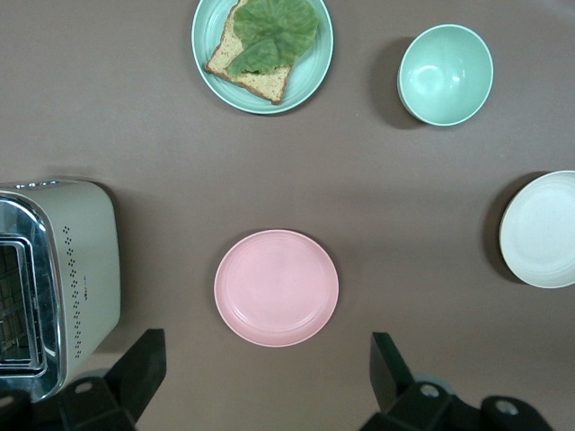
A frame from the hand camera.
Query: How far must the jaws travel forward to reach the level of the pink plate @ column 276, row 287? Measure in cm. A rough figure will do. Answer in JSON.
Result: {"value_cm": 41}
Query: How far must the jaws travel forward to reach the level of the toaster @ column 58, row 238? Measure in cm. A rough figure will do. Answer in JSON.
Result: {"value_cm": 23}
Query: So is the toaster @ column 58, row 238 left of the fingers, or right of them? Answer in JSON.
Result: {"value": "left"}
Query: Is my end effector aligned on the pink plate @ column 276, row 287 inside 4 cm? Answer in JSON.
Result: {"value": false}
